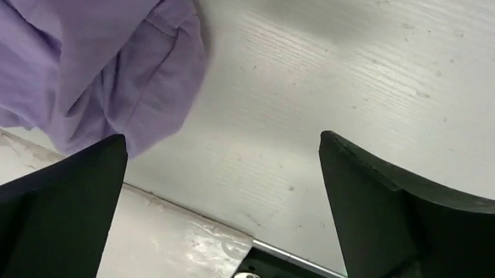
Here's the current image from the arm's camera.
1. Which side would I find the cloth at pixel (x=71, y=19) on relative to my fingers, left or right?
left
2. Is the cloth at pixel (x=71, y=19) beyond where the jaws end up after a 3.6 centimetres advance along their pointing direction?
yes
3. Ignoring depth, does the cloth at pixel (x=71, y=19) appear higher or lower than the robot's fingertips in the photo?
higher
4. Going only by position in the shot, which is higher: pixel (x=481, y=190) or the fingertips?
the fingertips
